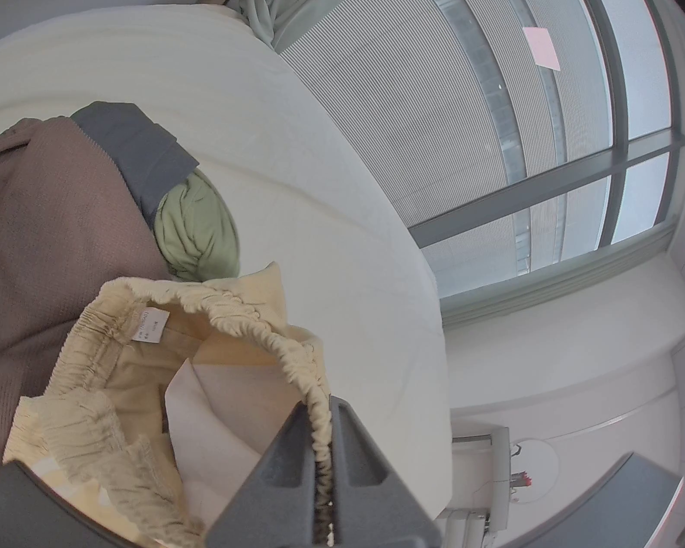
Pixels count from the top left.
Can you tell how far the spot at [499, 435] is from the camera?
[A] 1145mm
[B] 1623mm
B
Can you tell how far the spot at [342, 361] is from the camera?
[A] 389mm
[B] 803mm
A
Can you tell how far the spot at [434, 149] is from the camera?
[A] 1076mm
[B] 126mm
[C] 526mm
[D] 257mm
A
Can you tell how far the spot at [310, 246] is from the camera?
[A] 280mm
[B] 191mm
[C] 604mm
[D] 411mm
D
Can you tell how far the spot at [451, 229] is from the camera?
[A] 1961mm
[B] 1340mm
B
